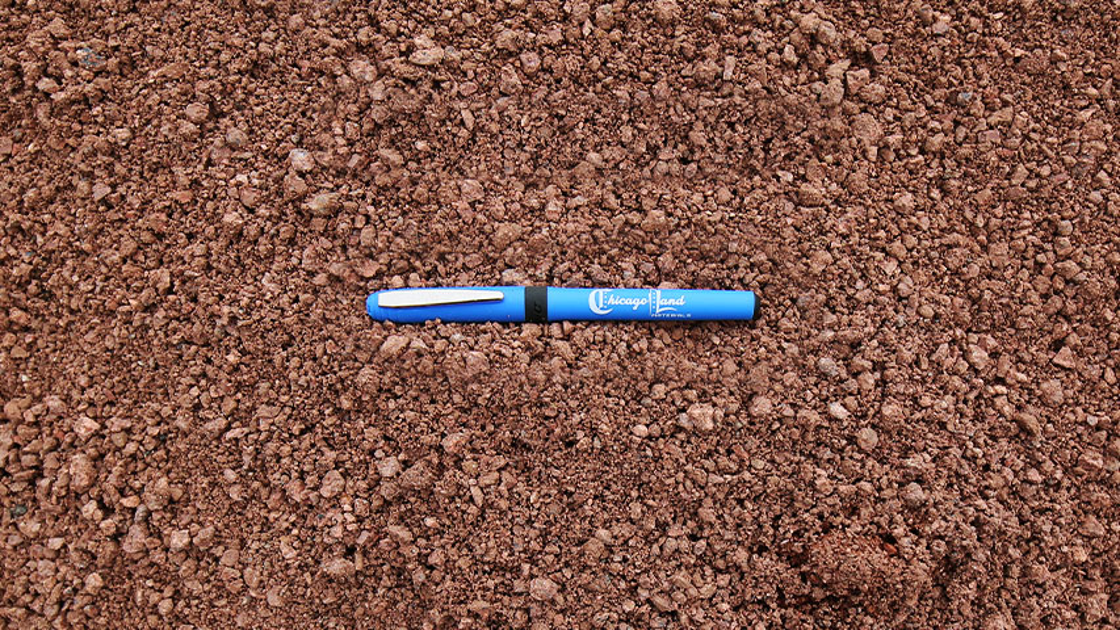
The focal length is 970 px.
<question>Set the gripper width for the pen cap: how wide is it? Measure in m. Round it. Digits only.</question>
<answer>0.01</answer>
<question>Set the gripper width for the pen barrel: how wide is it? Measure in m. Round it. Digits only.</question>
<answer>0.01</answer>
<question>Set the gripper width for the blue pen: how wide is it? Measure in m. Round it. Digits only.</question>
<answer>0.01</answer>
